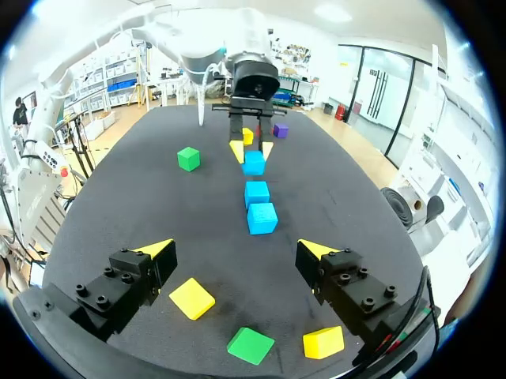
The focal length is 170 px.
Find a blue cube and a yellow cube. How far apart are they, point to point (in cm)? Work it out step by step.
Blue cube: pixel (262, 219), depth ≈ 19.4 cm
Yellow cube: pixel (192, 299), depth ≈ 11.5 cm
Difference across the image ≈ 9.0 cm
Depth difference = 19.4 - 11.5 = 7.9 cm
Total distance = √(difference across the image² + depth difference²) = √(9.0² + 7.9²) = 12.0 cm
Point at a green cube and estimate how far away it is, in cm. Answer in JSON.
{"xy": [188, 157], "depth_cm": 27.6}
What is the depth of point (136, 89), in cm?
321.9
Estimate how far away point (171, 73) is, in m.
1.978
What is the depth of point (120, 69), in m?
2.645
